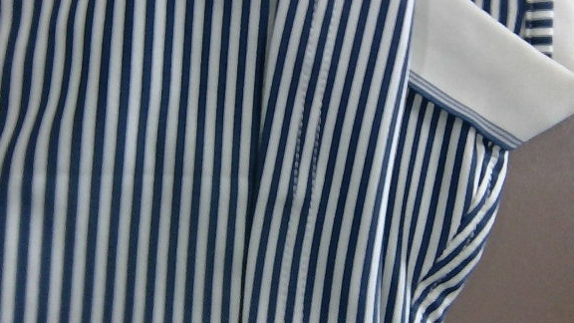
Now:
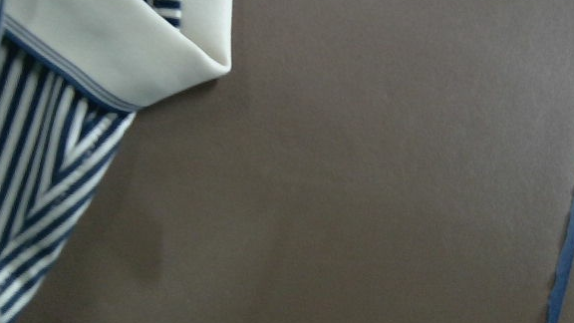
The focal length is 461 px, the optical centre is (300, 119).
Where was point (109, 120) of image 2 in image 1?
[495, 158]
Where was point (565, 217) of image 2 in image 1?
out of view
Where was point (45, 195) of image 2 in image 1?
[457, 236]
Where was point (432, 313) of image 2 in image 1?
out of view
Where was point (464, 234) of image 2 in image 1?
out of view
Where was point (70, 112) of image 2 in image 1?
[473, 155]
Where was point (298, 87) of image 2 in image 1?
out of view
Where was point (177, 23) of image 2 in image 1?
[550, 58]
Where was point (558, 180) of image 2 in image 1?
out of view
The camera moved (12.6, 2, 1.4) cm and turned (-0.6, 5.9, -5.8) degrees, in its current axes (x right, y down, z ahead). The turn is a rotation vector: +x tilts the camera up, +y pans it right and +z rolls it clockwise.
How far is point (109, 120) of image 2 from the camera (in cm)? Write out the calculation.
In image 1: (495, 158)
Lens distortion: small
Without the rotation = (495, 158) rotated by (0.6, -5.9, 5.8) degrees = (437, 168)
Shift in x = 437 − 109 = 328 px
Pixels from centre = 437 − 300 = 137 px
Depth = (focal length × move right − pixels from centre × move ahead) / shift = (461 × 12.6 − 137 × 1.4) / 328 = (5808.6 − 191.8) / 328 = 5616.8 / 328 = 17.1 cm
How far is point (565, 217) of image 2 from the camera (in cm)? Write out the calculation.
In image 1: out of view, so can't triangulate
Depth ≈ 24.7 cm
